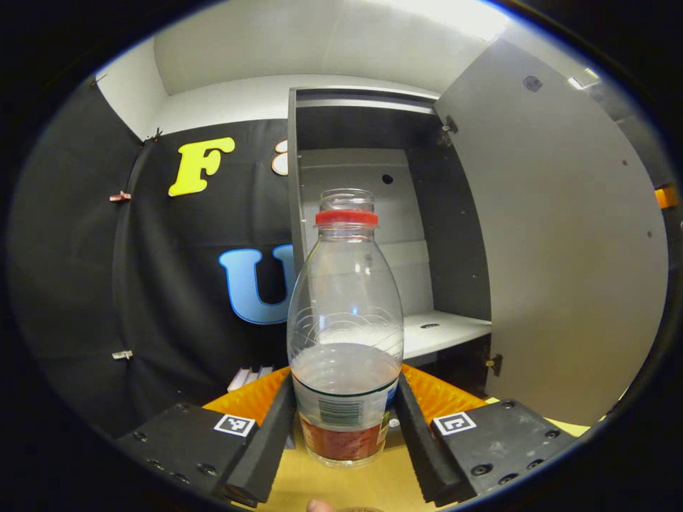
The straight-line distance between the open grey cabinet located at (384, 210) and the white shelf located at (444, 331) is 0.42 m.
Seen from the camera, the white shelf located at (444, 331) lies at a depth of 0.41 m.
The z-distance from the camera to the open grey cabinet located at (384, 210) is 0.66 m.
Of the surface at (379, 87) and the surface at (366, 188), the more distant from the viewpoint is the surface at (366, 188).
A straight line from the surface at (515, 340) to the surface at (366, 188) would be 0.60 m long.
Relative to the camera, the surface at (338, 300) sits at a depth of 0.10 m.
